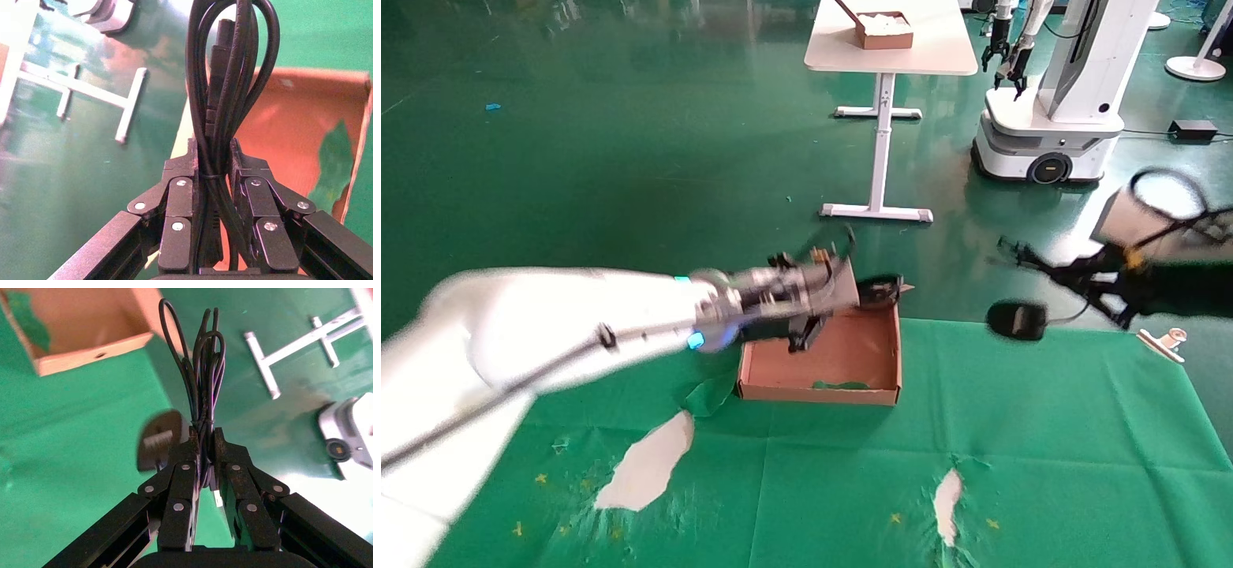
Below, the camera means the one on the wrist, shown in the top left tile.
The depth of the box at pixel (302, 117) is 300 millimetres.
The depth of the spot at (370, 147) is 255 millimetres.
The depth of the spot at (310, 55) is 305 millimetres.
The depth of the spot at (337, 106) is 279 millimetres.
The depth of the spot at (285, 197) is 109 millimetres.
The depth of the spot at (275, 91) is 326 millimetres.
